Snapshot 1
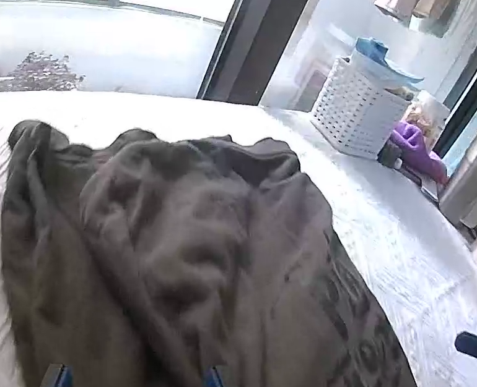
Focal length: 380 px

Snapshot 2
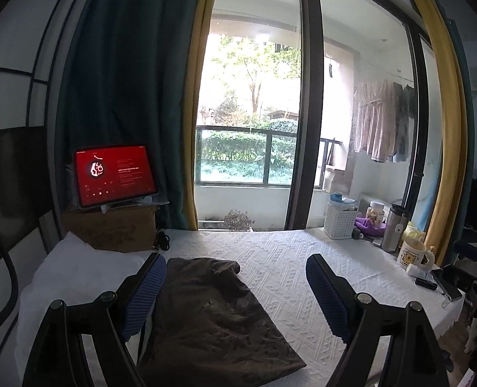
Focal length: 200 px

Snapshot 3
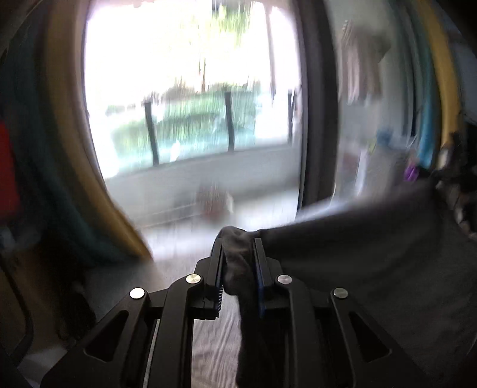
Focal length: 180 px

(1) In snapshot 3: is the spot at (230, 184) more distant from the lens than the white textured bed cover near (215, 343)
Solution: Yes.
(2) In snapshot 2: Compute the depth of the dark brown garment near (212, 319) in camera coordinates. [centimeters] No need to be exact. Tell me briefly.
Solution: 30 centimetres from the camera.
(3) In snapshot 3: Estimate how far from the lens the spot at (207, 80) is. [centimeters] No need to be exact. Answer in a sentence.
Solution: The camera is 141 centimetres from the spot at (207, 80).
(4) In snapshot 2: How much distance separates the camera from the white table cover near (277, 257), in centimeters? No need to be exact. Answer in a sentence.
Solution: It's roughly 55 centimetres from the lens.
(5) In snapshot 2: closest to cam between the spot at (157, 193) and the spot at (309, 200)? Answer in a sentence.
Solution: The closer one is the spot at (157, 193).
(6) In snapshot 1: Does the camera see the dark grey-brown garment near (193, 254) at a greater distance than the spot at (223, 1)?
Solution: No.
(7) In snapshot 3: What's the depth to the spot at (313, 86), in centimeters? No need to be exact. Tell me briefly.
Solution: Maybe 31 centimetres.
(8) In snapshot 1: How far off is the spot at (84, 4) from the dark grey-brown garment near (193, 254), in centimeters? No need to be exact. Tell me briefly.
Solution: roughly 175 centimetres
